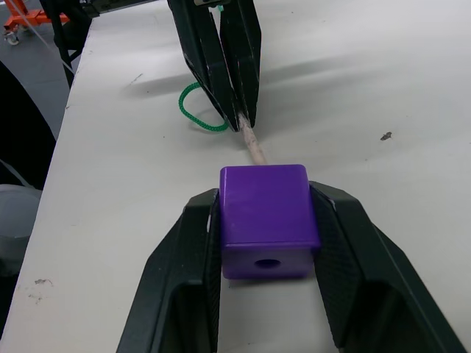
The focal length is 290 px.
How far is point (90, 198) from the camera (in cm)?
12.6
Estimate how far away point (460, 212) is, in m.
0.105
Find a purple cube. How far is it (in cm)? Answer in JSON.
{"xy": [269, 218], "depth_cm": 8.3}
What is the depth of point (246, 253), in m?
0.079
